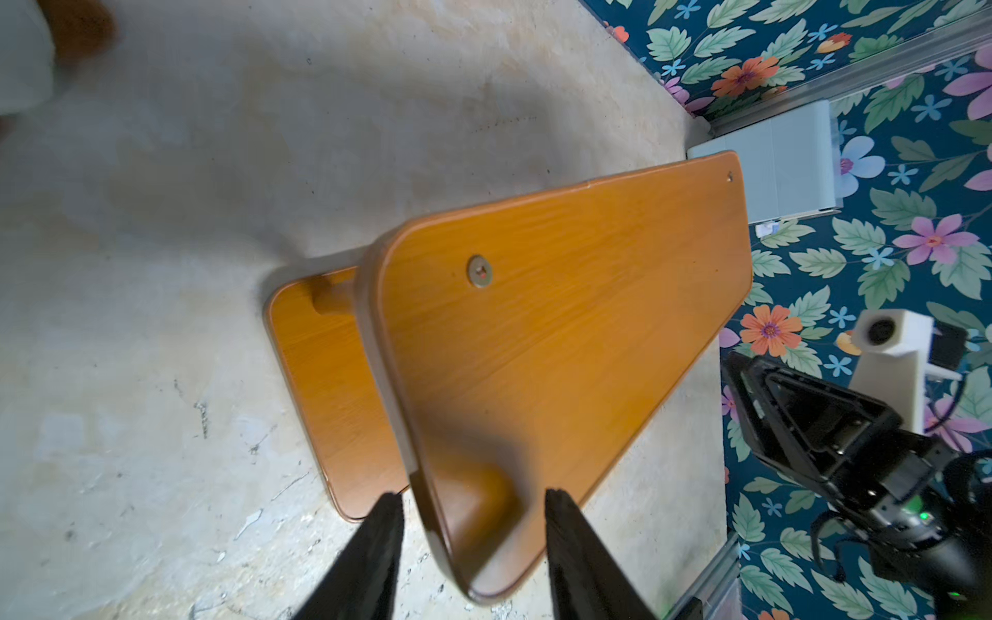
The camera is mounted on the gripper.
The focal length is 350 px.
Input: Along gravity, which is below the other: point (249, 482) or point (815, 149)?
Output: Point (249, 482) is lower.
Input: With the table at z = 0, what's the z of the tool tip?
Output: The tips are 0.141 meters up.
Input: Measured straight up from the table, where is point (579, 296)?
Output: Its height is 0.148 meters.
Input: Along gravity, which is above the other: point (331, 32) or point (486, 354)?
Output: It's point (486, 354).
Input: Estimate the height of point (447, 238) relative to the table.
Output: Its height is 0.148 meters.
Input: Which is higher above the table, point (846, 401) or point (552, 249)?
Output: It's point (846, 401).
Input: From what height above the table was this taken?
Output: The camera is at 0.216 meters.
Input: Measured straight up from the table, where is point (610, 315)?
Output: It's 0.148 meters up.
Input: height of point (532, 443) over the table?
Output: Its height is 0.149 meters.
